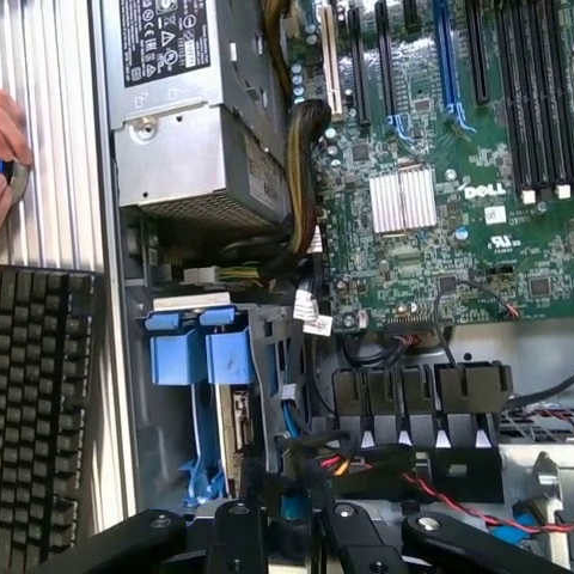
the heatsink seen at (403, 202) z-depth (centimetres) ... 33.4
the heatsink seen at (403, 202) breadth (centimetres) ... 4.2
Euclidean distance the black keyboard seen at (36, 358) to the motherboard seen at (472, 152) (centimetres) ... 39.7
